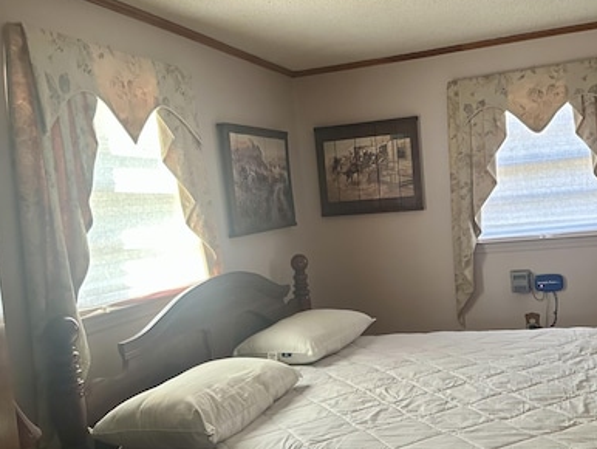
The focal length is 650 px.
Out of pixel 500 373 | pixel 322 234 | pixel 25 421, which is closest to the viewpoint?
pixel 25 421

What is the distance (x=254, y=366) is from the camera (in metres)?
2.43

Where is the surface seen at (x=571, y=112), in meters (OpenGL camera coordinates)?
(1.59, 0.65, -3.68)

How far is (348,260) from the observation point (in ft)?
14.1

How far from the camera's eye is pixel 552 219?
12.3 feet

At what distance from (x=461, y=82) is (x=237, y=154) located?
4.75ft

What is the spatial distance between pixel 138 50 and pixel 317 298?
6.87 feet

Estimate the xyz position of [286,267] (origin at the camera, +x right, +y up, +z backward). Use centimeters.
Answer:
(-7, -26, -402)

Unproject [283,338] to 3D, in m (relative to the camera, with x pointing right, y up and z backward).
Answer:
(-0.06, -0.52, -2.95)

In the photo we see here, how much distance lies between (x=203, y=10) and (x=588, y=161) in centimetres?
230

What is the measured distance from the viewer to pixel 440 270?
4.05 m

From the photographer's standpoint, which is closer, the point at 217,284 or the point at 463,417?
the point at 463,417

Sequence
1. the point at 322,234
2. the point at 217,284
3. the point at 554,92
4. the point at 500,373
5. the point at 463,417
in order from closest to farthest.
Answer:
the point at 463,417 → the point at 500,373 → the point at 217,284 → the point at 554,92 → the point at 322,234

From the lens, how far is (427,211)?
406 centimetres

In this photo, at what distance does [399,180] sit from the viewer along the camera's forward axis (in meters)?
4.10

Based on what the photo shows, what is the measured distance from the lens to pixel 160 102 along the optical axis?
9.37 ft

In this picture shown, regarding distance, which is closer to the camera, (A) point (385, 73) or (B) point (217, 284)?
(B) point (217, 284)

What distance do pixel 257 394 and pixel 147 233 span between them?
91 cm

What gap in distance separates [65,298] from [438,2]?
2082 millimetres

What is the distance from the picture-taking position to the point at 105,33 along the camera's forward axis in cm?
268

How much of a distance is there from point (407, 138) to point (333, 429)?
242 centimetres

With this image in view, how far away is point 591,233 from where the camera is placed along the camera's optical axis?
12.0ft

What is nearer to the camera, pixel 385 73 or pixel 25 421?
pixel 25 421
